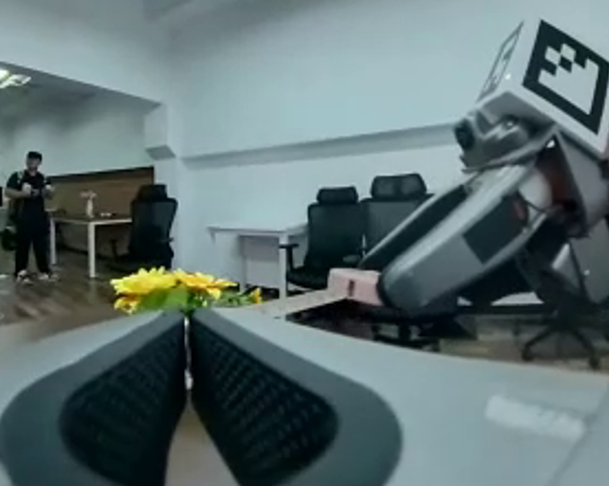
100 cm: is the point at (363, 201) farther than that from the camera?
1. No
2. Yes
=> 2
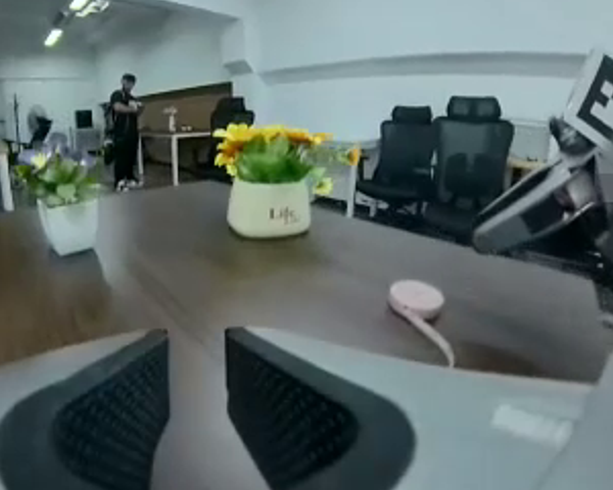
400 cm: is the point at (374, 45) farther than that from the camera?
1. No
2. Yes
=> 1
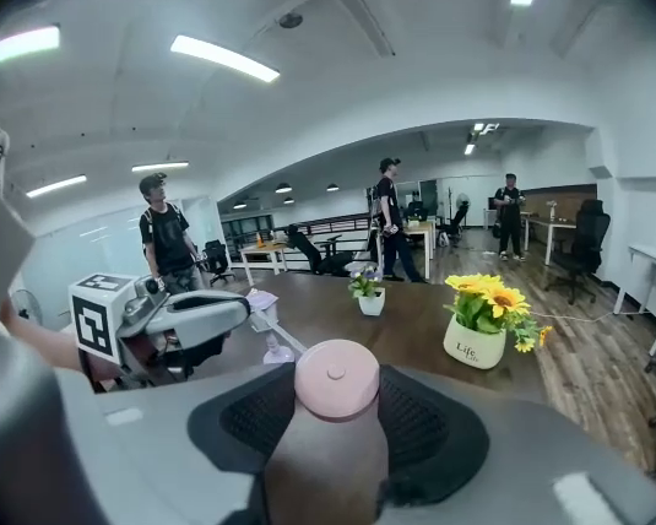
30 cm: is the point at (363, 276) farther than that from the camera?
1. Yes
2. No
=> 1
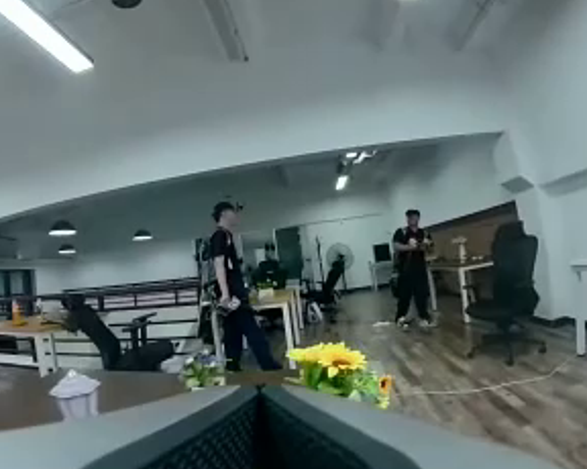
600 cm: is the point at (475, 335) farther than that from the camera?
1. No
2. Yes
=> 1
